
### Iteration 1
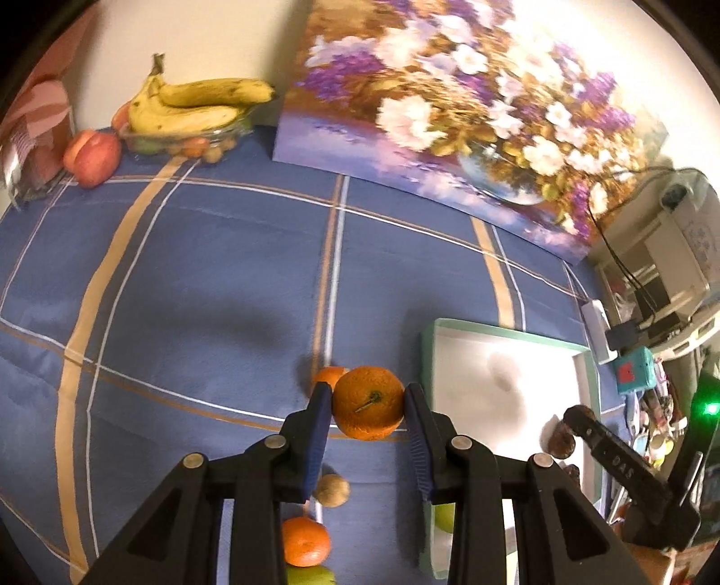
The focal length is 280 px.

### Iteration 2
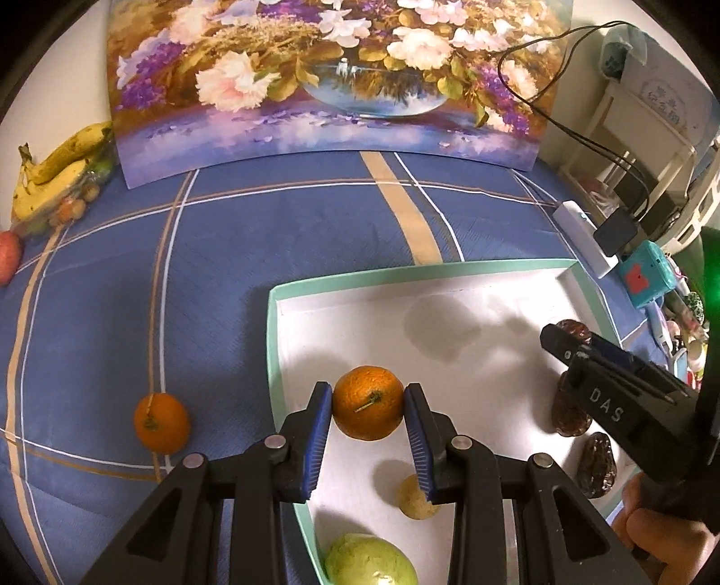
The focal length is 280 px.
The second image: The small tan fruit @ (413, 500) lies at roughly 0.12 m from the camera.
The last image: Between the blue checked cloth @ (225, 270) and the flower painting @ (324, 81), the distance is 0.22 m.
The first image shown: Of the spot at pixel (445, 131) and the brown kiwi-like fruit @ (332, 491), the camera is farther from the spot at pixel (445, 131).
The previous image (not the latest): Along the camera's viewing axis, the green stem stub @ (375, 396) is 0.11 m out.
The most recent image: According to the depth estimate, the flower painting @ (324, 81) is 0.21 m from the camera.
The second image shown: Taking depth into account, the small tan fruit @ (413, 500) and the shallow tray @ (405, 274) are 0.13 m apart.
